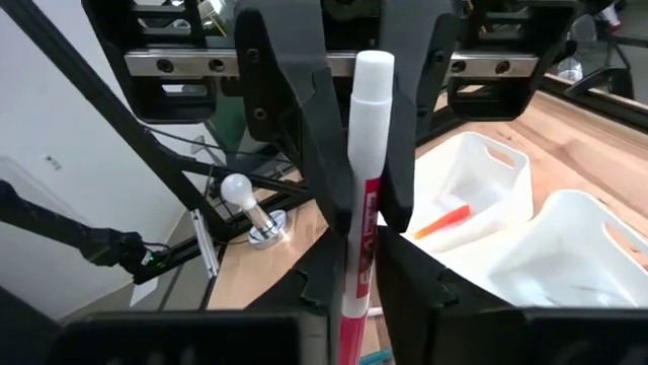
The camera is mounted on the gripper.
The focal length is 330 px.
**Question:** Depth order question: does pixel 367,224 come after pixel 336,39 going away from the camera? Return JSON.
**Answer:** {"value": false}

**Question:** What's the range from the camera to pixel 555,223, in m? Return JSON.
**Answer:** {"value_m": 0.325}

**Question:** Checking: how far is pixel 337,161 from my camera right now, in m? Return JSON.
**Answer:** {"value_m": 0.087}

